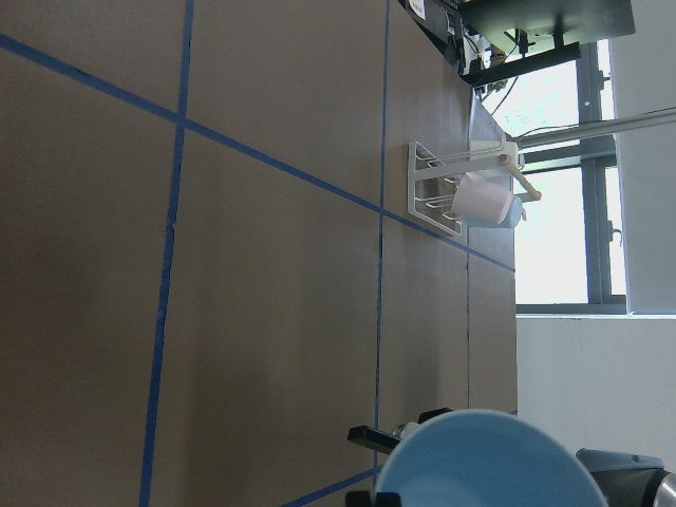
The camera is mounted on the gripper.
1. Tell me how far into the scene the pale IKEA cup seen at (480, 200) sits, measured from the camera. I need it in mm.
Approx. 815 mm
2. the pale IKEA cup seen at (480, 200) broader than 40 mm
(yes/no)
Yes
